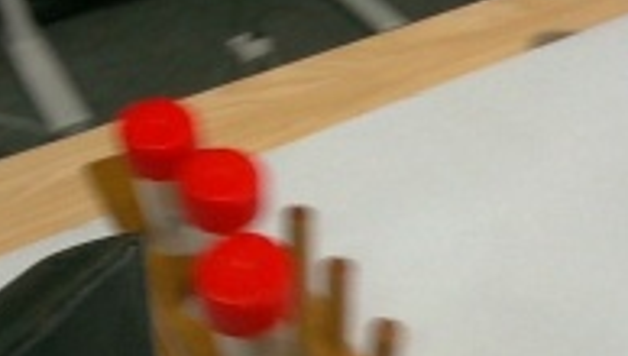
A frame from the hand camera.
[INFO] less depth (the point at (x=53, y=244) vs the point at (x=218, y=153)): The point at (x=218, y=153).
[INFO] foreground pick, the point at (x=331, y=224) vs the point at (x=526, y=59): The point at (x=331, y=224).
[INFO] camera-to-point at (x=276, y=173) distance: 0.375 m.
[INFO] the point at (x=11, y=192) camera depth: 0.400 m.
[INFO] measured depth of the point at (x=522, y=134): 0.396 m.
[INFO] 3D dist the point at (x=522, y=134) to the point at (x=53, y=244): 0.252 m.
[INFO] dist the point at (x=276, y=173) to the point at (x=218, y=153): 0.197 m.
